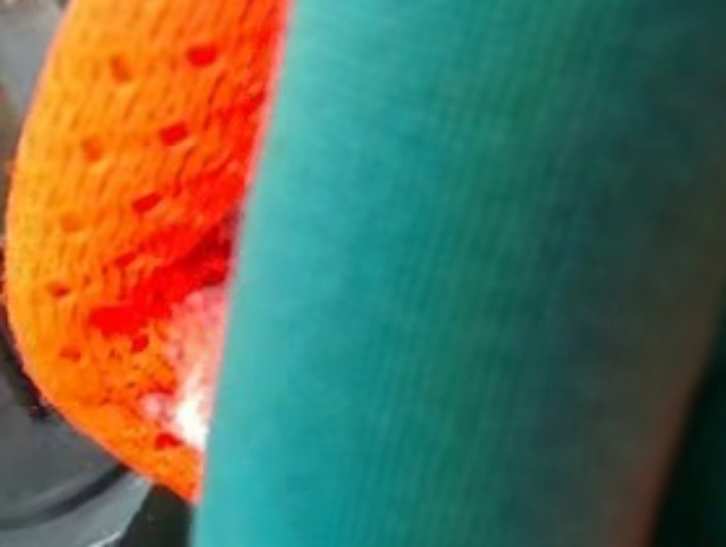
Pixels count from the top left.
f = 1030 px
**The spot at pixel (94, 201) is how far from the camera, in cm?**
Looks like 6.5cm.

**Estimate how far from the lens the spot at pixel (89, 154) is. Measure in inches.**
Its depth is about 2.5in.

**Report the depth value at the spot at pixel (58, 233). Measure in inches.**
The depth is 2.6in.

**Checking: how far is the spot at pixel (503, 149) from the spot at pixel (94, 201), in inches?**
The distance is about 1.1in.

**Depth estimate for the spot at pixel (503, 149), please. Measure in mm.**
Close to 52mm.

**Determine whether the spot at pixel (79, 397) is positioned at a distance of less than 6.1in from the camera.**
Yes

